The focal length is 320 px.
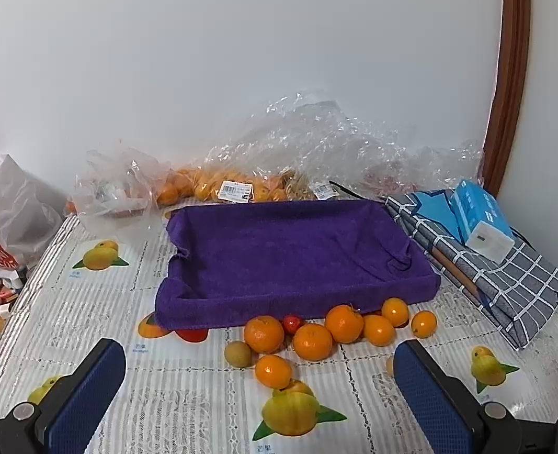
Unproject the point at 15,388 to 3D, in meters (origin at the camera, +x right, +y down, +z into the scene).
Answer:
(-0.283, 0.169, 0.225)

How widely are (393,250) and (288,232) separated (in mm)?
165

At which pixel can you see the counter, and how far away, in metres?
[182, 421], 0.241 metres

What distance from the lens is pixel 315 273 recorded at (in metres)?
0.426

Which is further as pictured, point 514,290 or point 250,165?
point 250,165

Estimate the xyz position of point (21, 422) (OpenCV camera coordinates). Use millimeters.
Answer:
(-64, 48, 50)

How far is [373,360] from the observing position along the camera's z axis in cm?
31.9

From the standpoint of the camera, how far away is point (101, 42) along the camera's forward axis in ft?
1.564

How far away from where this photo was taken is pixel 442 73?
0.602m

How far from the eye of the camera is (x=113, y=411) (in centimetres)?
23.8

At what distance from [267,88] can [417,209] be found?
1.169 ft

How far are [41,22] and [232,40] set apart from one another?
0.408 meters

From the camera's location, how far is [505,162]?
2.188ft

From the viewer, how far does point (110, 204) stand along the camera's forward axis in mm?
413

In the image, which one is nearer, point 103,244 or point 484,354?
point 484,354

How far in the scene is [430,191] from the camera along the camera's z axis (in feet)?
1.915

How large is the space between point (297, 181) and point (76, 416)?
0.551m

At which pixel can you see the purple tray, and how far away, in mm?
(292,253), 460 mm

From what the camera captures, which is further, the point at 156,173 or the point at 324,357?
the point at 156,173
